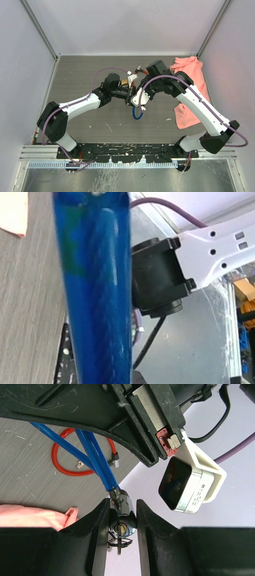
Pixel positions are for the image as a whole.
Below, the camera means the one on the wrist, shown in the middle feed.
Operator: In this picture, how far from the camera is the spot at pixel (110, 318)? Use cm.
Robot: The depth is 6.2 cm.
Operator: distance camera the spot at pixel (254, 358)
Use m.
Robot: I'd say 3.719 m.
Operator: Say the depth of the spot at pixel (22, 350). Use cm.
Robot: The spot at pixel (22, 350) sits about 36.8 cm away.
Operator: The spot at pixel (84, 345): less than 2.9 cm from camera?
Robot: No.
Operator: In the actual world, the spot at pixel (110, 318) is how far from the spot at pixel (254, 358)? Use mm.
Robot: Around 3972 mm.
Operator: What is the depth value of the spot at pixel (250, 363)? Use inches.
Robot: 141.5 in from the camera.
